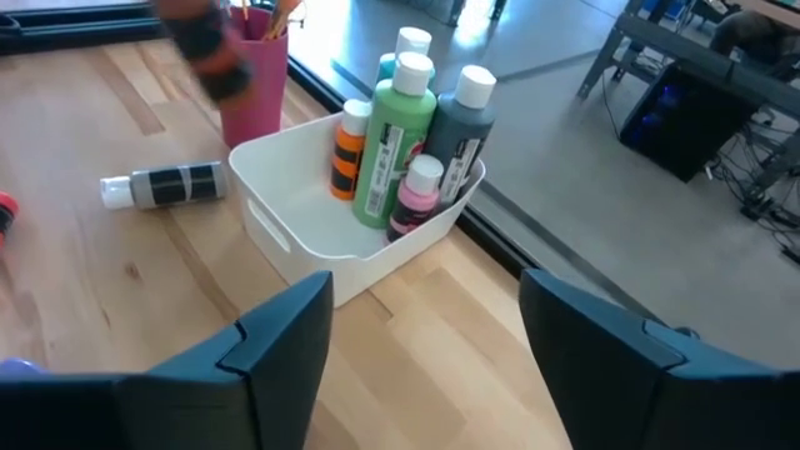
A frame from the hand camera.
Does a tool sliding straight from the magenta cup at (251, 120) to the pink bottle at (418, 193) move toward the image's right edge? yes
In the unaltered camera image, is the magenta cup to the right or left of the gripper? left
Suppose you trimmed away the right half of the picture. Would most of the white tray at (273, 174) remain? yes
